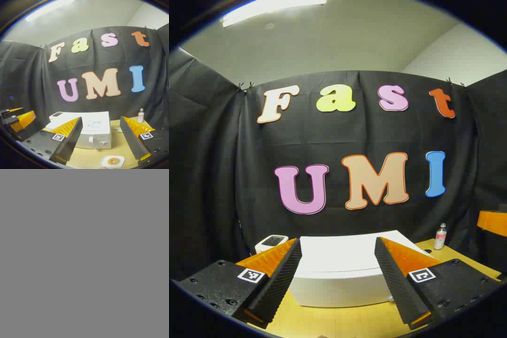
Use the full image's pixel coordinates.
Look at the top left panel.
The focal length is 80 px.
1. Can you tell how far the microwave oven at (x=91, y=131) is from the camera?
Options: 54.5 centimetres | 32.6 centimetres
32.6 centimetres
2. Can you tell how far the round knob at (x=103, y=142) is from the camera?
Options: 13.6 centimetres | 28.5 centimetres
28.5 centimetres
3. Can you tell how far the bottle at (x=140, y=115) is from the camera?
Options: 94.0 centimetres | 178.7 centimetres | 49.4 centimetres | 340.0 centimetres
49.4 centimetres
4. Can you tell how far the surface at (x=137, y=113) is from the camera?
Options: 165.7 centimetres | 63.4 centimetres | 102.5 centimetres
63.4 centimetres
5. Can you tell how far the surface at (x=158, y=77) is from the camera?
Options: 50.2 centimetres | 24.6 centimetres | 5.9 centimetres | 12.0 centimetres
50.2 centimetres
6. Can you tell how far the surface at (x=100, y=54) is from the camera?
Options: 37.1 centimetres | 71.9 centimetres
71.9 centimetres
